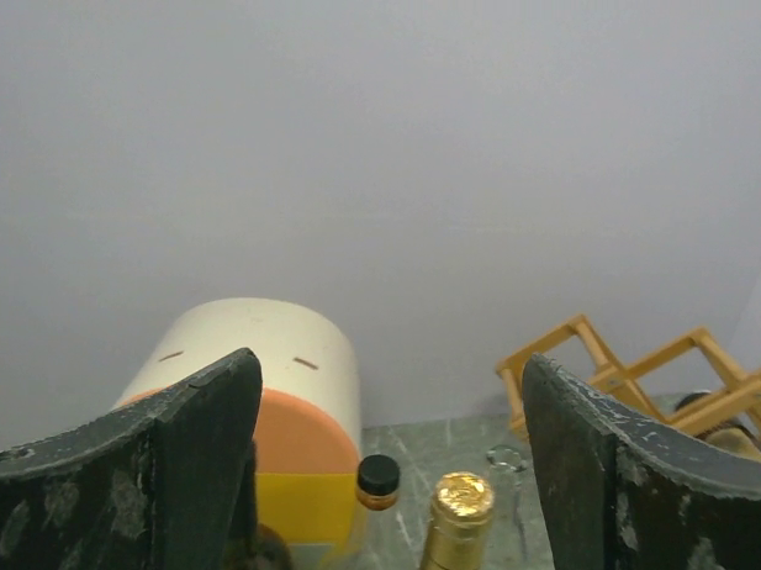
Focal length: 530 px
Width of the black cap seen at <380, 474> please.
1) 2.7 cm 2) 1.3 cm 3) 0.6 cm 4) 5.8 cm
1
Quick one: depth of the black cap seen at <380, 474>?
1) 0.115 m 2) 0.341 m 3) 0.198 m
2
